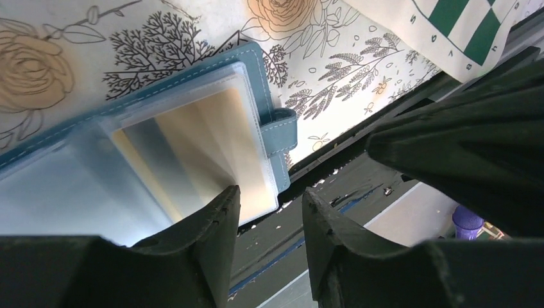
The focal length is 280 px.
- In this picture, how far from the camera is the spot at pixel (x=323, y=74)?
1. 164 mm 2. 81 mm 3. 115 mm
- 1
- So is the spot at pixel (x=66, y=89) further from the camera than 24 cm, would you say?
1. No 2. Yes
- 1
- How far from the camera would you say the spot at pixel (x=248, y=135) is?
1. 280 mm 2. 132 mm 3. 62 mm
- 2
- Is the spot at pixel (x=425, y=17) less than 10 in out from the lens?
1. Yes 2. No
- 1
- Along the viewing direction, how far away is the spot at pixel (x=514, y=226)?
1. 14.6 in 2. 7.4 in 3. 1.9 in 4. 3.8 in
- 4
